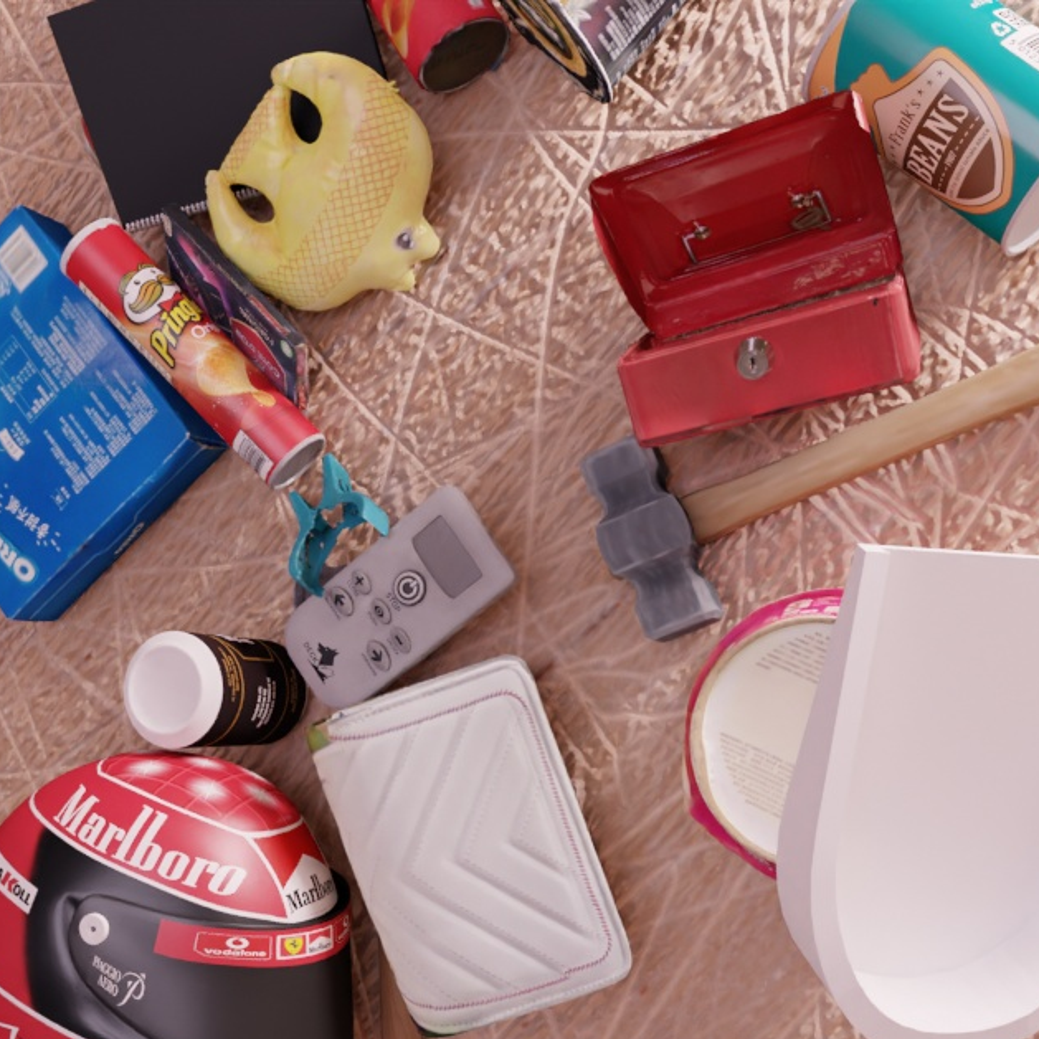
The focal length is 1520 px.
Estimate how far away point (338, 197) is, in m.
0.955
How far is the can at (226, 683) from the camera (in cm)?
97.4
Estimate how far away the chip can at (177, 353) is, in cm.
102.4
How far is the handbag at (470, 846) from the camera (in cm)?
89.4
